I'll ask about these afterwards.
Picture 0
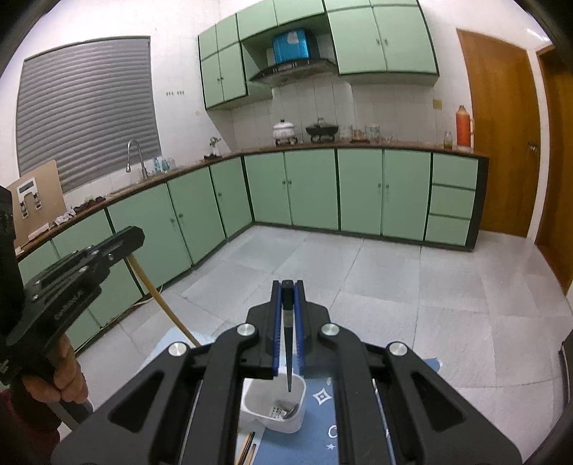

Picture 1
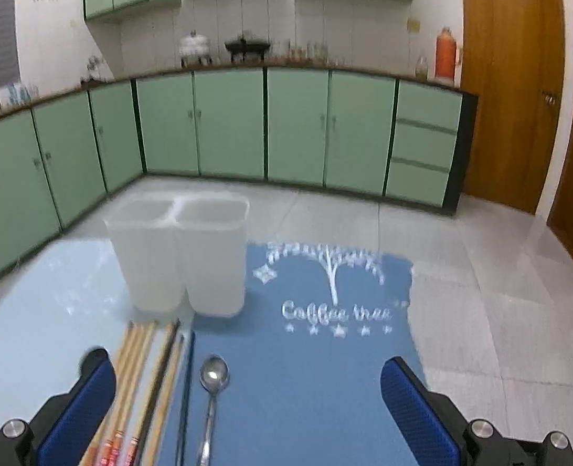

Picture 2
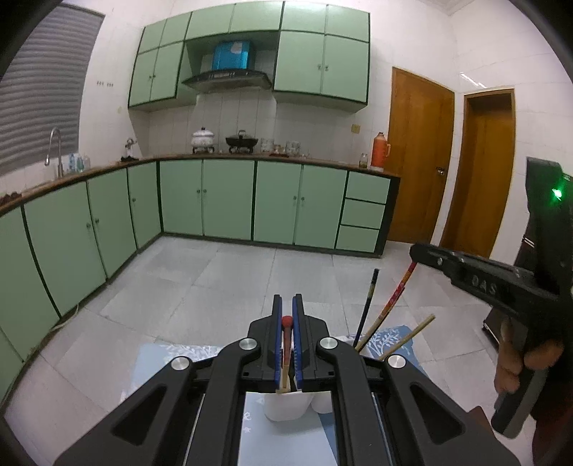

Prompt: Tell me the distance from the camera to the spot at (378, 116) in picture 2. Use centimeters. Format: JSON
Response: {"result_cm": 186.7}

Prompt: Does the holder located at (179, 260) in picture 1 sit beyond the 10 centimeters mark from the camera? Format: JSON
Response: {"result": true}

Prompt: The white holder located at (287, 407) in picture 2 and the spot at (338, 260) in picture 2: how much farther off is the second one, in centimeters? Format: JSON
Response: {"result_cm": 162.8}

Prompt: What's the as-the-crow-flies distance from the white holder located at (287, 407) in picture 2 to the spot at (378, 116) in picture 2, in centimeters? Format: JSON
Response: {"result_cm": 244.3}

